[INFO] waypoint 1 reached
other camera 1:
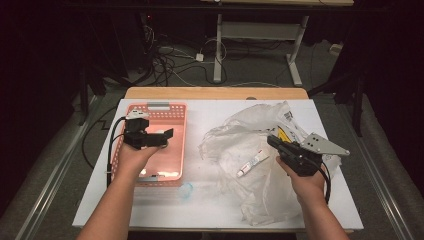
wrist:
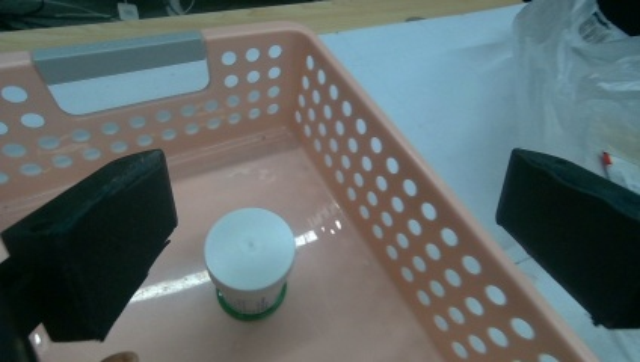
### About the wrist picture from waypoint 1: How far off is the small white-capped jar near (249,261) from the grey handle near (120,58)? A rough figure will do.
Around 126 mm.

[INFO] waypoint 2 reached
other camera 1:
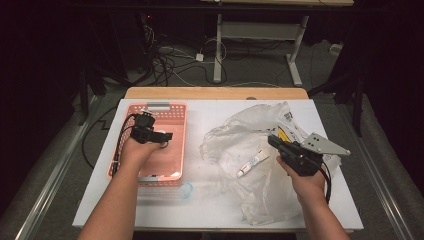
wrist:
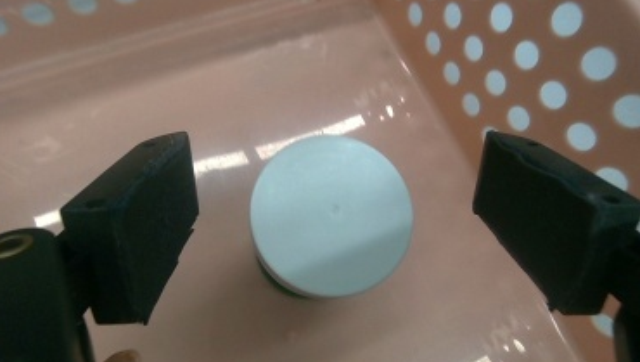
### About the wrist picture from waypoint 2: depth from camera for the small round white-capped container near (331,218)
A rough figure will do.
Depth: 90 mm.

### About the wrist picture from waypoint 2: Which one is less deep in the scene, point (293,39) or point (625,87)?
Point (625,87) is closer.

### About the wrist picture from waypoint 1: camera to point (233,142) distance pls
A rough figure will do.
It's 243 mm away.

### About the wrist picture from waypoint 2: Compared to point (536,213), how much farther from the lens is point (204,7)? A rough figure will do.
79 mm more distance.

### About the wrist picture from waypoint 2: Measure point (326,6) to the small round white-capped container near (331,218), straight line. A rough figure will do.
I'd say 122 mm.

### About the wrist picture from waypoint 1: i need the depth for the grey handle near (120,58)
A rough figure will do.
Somewhere near 168 mm.

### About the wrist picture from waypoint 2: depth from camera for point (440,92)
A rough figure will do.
The camera is 159 mm from point (440,92).

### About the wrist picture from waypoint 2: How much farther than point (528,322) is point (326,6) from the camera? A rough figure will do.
Point (326,6) sits 27 mm further back.

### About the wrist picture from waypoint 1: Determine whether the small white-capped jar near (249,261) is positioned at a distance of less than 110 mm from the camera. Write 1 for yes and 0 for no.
0

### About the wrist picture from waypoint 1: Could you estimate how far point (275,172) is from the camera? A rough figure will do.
It's roughly 237 mm from the lens.

